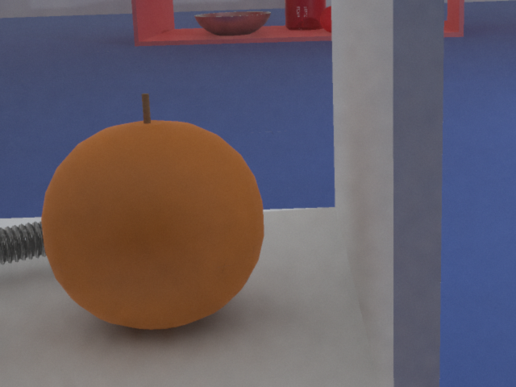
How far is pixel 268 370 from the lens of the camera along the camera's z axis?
0.920 feet

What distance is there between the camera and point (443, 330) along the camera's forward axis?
33.3cm

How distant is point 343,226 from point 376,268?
0.462 ft

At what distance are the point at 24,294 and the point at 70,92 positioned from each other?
2.272 feet

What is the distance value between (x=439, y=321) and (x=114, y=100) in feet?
2.480

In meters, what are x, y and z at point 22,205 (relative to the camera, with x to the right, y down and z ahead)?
(-0.143, 0.008, 0.535)

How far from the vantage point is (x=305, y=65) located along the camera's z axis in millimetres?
1178

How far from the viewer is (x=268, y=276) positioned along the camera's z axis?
14.31 inches

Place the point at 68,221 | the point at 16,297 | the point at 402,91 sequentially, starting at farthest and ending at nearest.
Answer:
the point at 16,297
the point at 68,221
the point at 402,91

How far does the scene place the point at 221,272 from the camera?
0.956 ft

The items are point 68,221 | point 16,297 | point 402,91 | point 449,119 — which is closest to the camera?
point 402,91

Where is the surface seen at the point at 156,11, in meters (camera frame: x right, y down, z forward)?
(-0.193, -0.347, 1.690)

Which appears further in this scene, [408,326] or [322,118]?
[322,118]

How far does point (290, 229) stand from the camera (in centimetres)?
42.6

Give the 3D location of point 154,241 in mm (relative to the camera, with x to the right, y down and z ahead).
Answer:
(-33, 15, 278)

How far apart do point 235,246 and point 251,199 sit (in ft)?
0.061

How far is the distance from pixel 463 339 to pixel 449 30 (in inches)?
50.38

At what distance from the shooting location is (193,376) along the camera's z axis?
279 mm

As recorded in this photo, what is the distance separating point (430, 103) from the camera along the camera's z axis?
0.211 metres

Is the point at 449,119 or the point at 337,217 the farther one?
the point at 449,119

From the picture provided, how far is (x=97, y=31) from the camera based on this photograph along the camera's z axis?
6.500 ft

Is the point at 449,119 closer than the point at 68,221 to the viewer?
No

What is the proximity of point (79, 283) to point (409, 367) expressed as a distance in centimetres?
11.6
